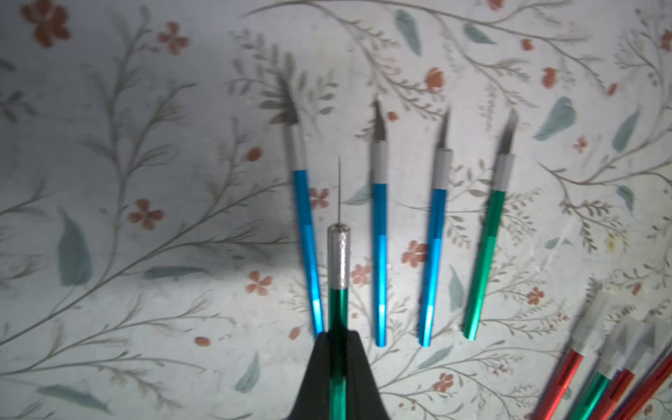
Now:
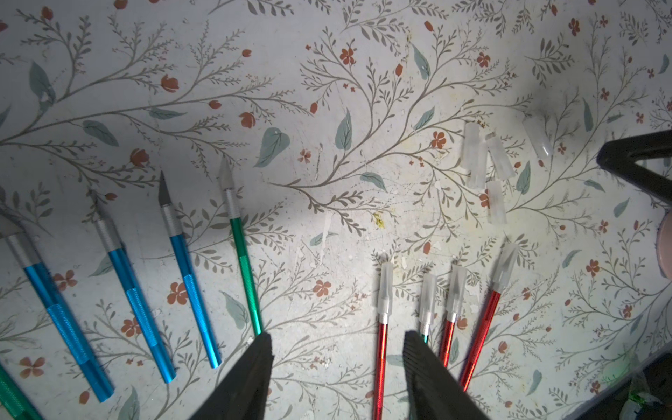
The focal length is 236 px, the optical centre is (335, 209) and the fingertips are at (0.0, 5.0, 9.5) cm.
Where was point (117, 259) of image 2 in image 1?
[382, 195]
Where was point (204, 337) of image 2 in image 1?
[426, 308]
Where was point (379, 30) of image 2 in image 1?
out of view
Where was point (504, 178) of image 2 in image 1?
out of view
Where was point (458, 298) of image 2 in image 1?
[651, 352]
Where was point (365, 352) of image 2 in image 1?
[542, 374]
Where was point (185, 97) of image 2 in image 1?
[505, 23]
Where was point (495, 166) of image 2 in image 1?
out of view
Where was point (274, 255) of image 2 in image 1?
[510, 245]
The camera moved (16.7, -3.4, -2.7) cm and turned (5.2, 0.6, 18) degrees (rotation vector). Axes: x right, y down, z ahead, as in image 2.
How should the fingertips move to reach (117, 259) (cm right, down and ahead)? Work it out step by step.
Match in image 1: (382, 195)
Lens distortion: small
With the camera's turn undone = (382, 195) rotated by (-5.2, -0.6, -18) degrees = (376, 203)
Parallax in x = 376 - 117 = 259 px
Pixels from centre = 376 - 335 = 41 px
Depth = (focal length × move right - pixels from centre × move ahead) / parallax = (236 × 16.7 - 41 × (-2.7)) / 259 = (3941.2 - (-110.7)) / 259 = 4051.9 / 259 = 15.6 cm
Right of the camera ≈ -14.5 cm
Down from the camera ≈ 3.1 cm
From the fingertips = (right, down, depth) - fingertips = (-14.5, 3.1, 15.6) - (0.0, 5.0, 9.5) = (-14.5, -1.9, 6.1) cm
Would closing now pinch that exact spot? no
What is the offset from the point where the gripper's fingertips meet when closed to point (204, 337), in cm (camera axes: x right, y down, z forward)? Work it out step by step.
Match in image 1: (426, 308)
Lens distortion: small
With the camera's turn undone = (426, 308) rotated by (-5.2, -0.6, -18) degrees = (457, 299)
Parallax in x = 457 - 204 = 253 px
Pixels from centre = 457 - 335 = 122 px
Depth = (focal length × move right - pixels from centre × move ahead) / parallax = (236 × 16.7 - 122 × (-2.7)) / 253 = (3941.2 - (-329.4)) / 253 = 4270.6 / 253 = 16.9 cm
Right of the camera ≈ -9.4 cm
Down from the camera ≈ 8.6 cm
From the fingertips = (right, down, depth) - fingertips = (-9.4, 8.6, 16.9) - (0.0, 5.0, 9.5) = (-9.4, 3.6, 7.4) cm
Would closing now pinch that exact spot? no
